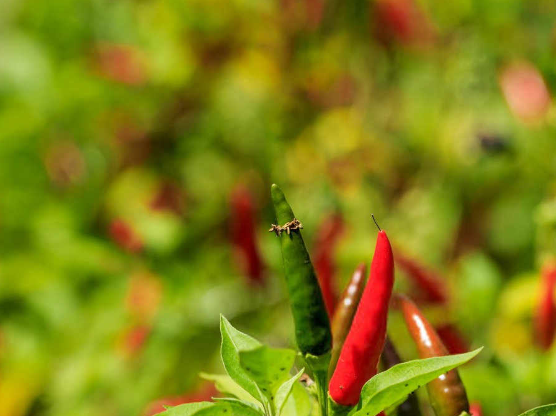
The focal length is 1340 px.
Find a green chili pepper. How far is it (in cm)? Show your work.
Pixel: (301, 282)
Edge pixels: (275, 184), (319, 354)
Apparent size = sqrt((319 - 275)^2 + (354 - 184)^2) = 176 px
True size ≈ 4.1 cm
Distance = focal length * true size / apparent size = 1340 * 4.1 / 176 = 31.2 cm
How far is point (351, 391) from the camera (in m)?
0.322
